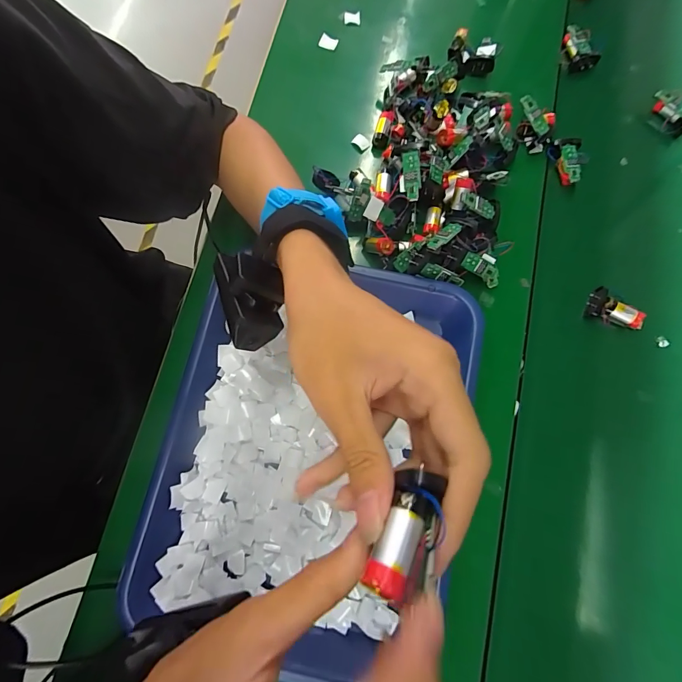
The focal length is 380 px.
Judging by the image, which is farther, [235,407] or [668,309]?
[668,309]

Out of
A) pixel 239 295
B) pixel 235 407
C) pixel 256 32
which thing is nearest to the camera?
pixel 239 295

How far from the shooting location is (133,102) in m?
0.25

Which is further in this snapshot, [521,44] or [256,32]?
[256,32]

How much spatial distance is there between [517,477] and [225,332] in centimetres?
47.8

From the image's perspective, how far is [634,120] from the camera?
0.43m

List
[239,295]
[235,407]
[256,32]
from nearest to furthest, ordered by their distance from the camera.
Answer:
[239,295] → [235,407] → [256,32]

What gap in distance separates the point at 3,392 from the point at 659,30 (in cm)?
76.5

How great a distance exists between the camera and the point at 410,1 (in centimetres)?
47.4

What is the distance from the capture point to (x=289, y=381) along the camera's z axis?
1.155 ft

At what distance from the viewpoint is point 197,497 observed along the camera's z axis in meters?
0.33

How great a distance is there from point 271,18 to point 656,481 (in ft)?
6.68

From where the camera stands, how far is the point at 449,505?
5.65 inches

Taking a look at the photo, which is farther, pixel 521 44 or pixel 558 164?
pixel 521 44

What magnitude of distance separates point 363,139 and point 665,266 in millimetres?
366

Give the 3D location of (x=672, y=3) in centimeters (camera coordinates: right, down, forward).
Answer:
(40.1, -40.9, 45.7)

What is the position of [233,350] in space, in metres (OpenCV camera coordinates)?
(-0.101, 0.009, 0.353)

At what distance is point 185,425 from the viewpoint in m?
0.34

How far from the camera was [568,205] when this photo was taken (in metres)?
0.43

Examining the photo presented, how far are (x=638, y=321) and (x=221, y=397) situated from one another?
15.76 inches

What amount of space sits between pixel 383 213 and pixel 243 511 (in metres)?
0.31

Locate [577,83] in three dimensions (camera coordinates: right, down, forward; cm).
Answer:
(28.0, -30.5, 44.7)

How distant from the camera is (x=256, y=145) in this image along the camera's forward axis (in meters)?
0.31
